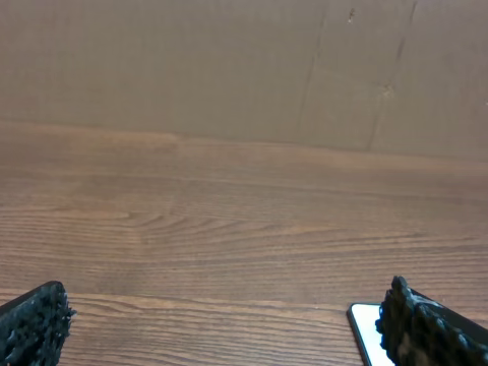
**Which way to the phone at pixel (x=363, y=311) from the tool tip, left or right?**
right

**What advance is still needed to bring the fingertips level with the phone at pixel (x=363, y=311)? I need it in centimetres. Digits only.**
14.7

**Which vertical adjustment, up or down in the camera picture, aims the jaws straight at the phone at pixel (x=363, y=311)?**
down

